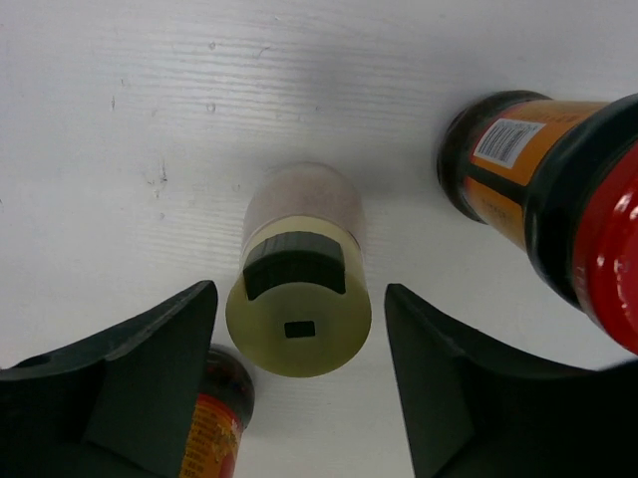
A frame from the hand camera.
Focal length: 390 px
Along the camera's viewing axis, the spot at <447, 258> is 23 cm out.
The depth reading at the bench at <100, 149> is 21 cm.
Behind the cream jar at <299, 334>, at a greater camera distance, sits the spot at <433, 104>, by 7 cm.
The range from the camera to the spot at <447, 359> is 8 cm.
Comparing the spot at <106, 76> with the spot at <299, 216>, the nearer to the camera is the spot at <299, 216>.
